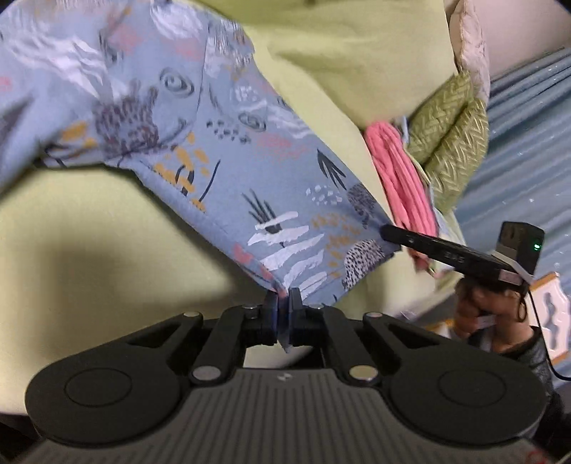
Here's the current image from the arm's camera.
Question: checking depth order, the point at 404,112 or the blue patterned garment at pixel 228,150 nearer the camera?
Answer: The blue patterned garment at pixel 228,150 sits closer.

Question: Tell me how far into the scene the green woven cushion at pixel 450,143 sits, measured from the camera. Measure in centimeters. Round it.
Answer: I'd say 64 cm.

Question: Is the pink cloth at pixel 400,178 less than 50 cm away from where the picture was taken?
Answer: nope

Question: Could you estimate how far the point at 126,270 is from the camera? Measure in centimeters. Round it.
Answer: Close to 12 cm.

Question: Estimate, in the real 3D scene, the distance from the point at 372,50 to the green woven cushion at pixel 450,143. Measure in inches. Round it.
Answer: Approximately 14 in.

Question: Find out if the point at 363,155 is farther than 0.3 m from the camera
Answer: yep

